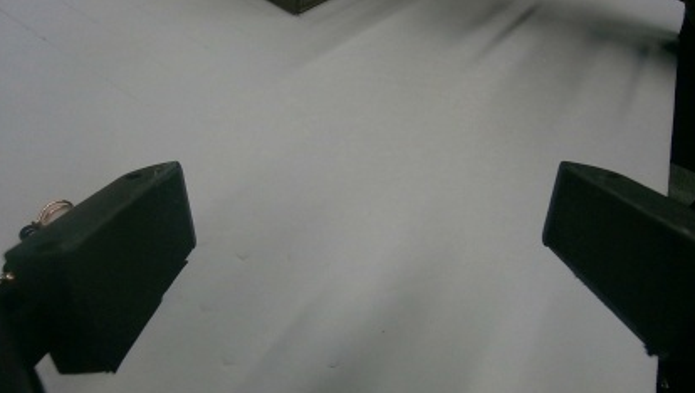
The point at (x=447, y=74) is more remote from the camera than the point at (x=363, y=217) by 0.09 m.
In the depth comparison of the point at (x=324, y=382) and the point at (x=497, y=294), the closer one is the point at (x=324, y=382).
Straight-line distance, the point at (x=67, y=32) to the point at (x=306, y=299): 0.22 m.
